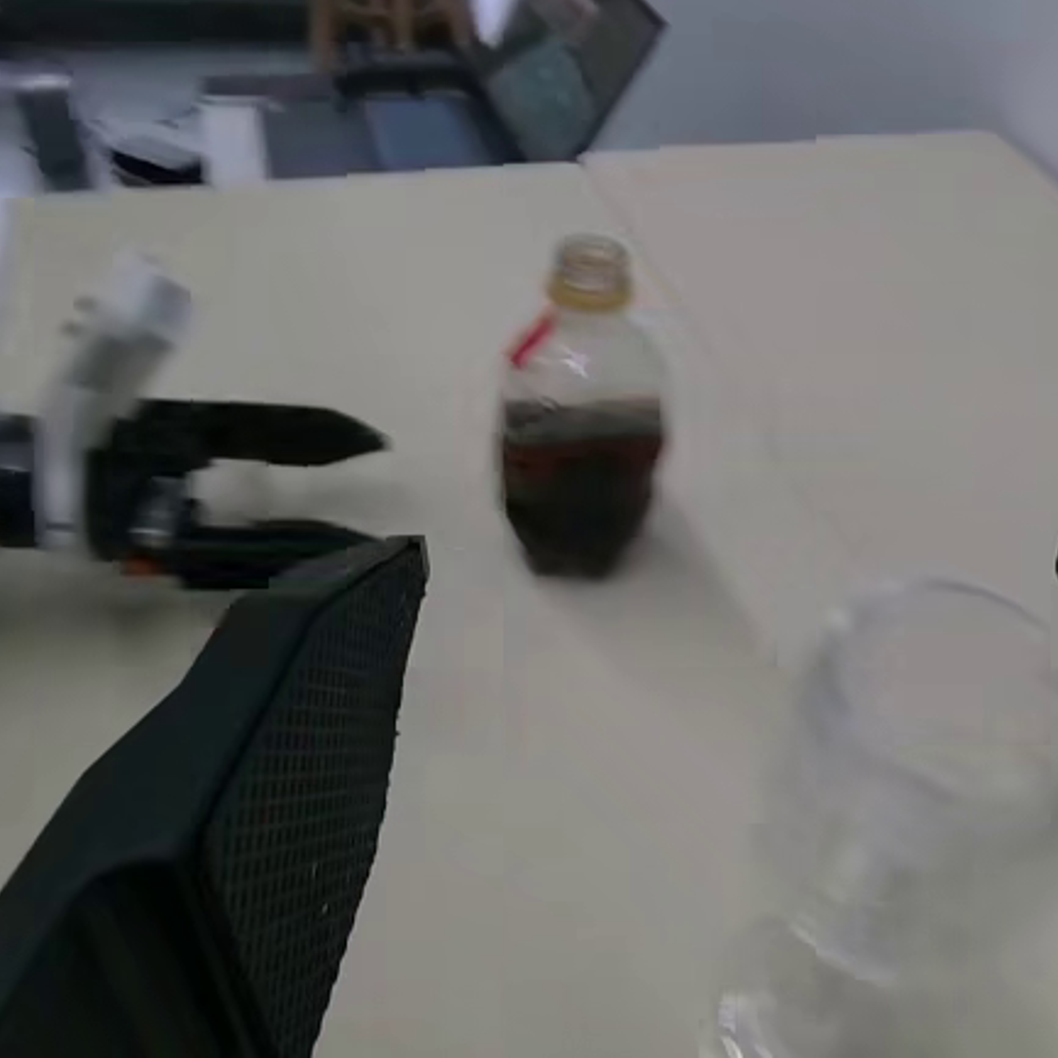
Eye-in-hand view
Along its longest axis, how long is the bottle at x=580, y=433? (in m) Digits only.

0.146

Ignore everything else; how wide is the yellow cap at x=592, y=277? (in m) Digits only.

0.029

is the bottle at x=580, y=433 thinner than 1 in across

No.

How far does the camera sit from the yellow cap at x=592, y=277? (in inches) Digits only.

14.3

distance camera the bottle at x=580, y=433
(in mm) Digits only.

371

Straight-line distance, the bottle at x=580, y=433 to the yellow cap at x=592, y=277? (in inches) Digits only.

2.3

